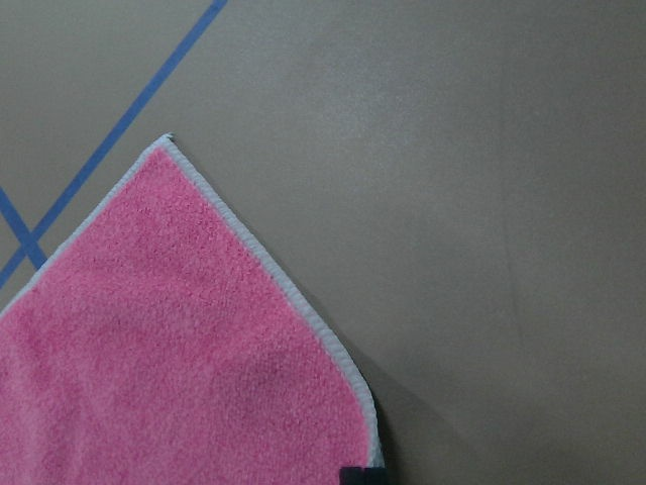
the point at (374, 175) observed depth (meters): 0.211
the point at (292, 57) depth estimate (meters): 0.247
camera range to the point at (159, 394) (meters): 0.218
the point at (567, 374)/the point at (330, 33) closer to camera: point at (567, 374)
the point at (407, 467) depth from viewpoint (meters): 0.174
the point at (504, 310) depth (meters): 0.175
